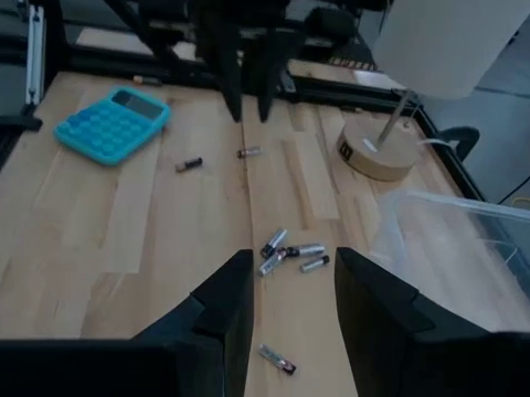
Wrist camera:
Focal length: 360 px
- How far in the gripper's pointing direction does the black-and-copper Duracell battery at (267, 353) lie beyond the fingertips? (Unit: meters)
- 0.198 m more.
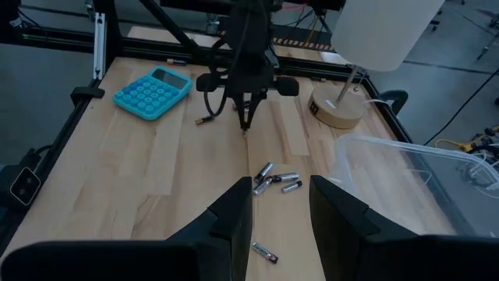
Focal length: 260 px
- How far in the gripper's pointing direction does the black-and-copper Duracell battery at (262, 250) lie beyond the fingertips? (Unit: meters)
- 0.205 m more.
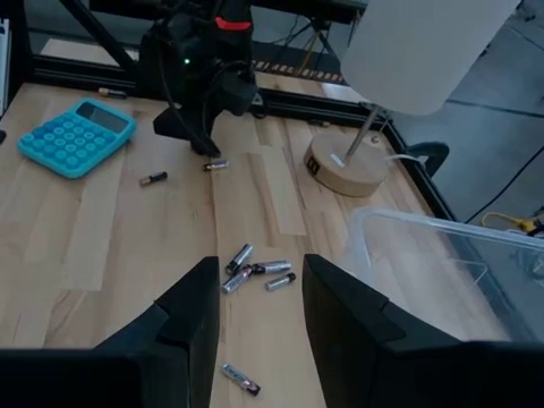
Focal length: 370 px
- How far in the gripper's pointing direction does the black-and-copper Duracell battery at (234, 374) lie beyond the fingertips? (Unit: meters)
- 0.196 m more.
